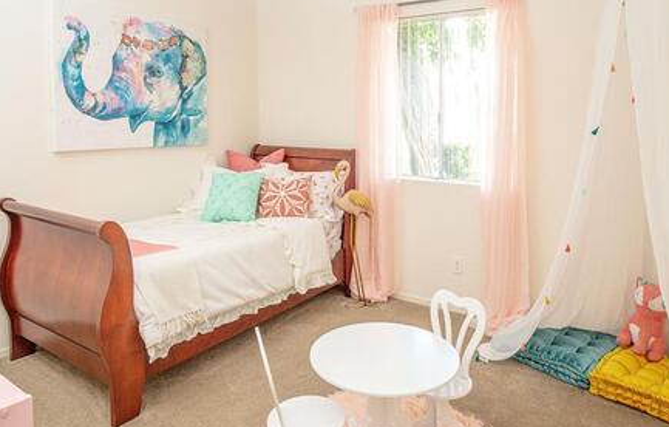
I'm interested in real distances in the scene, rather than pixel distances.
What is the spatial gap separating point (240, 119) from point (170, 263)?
2110 millimetres

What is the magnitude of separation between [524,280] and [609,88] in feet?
4.27

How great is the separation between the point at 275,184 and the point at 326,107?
2.78 ft

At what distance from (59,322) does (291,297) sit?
144 cm

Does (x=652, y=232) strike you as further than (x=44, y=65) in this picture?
No

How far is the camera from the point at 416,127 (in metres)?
3.91

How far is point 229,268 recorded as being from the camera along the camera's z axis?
3.03 metres

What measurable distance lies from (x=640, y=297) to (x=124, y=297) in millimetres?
2547

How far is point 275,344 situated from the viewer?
3316 millimetres

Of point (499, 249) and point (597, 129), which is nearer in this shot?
point (597, 129)

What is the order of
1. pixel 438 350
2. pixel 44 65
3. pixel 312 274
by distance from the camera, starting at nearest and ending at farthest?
pixel 438 350 → pixel 44 65 → pixel 312 274

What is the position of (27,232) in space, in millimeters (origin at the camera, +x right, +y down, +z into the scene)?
(-1644, 102, 2908)

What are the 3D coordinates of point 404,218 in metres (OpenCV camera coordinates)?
(0.51, 0.04, 4.03)

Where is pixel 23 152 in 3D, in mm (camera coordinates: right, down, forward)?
(-1752, -345, 3066)

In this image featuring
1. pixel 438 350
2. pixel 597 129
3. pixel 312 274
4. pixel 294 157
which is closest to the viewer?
pixel 438 350

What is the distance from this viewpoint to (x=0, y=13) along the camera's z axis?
9.54 ft

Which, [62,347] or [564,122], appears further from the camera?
[564,122]

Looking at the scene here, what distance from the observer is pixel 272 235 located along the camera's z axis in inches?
133

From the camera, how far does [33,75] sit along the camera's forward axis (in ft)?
10.1

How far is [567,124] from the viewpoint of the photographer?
329 centimetres

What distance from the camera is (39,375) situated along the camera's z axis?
9.38 feet

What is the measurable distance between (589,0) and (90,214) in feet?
10.7

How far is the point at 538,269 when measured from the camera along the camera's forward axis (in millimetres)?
3490
